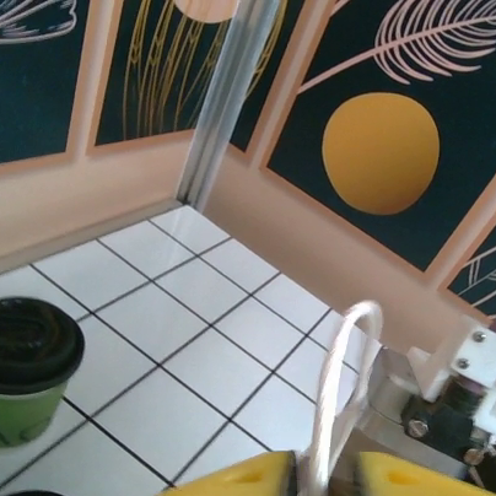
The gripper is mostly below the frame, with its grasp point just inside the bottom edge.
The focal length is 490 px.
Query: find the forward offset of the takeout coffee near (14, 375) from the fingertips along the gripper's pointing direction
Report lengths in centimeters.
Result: 20.4
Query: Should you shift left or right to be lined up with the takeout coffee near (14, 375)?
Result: left
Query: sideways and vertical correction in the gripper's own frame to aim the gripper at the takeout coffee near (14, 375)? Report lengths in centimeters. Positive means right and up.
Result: -21.3, -12.4
